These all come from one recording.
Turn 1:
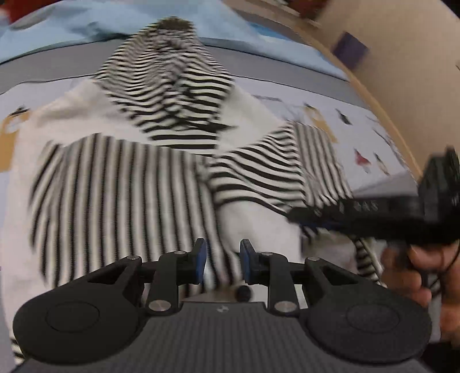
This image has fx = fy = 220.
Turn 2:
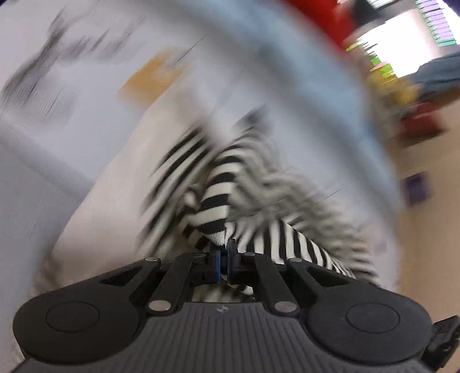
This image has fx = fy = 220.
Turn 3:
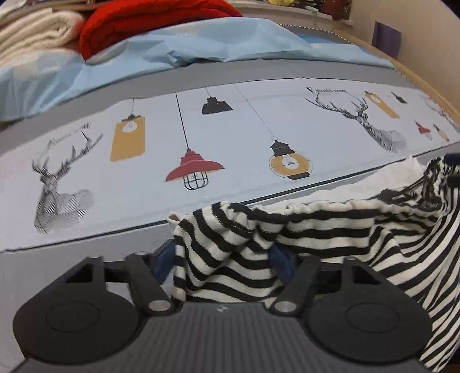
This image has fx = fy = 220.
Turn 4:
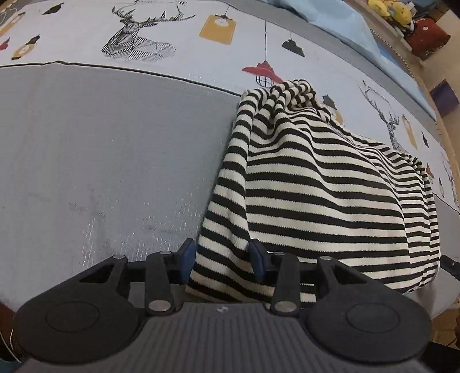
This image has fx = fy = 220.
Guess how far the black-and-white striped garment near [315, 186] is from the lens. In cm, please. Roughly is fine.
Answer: Roughly 18 cm from the viewpoint.
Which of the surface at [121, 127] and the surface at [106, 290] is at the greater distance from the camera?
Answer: It's the surface at [121, 127].
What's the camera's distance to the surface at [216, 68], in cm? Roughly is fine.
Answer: That's 29 cm.
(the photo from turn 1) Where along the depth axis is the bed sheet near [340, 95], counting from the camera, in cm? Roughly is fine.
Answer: Maybe 66 cm.
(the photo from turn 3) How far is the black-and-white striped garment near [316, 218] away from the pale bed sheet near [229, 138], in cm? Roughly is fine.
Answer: Straight line: 22 cm.
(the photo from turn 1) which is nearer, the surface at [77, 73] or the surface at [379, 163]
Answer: I'd say the surface at [77, 73].
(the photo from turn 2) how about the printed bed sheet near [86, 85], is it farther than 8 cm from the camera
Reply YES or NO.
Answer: YES.
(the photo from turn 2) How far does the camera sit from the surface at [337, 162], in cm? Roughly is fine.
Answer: I'd estimate 49 cm.
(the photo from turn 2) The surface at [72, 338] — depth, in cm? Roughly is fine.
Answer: It's 4 cm away.
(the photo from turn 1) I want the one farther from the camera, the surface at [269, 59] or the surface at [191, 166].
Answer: The surface at [269, 59].
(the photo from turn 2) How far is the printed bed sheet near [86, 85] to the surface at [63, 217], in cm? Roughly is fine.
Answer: My estimate is 16 cm.
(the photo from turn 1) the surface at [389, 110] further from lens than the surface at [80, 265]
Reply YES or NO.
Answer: YES.
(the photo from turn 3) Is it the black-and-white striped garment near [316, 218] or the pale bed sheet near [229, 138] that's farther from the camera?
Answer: The pale bed sheet is farther.
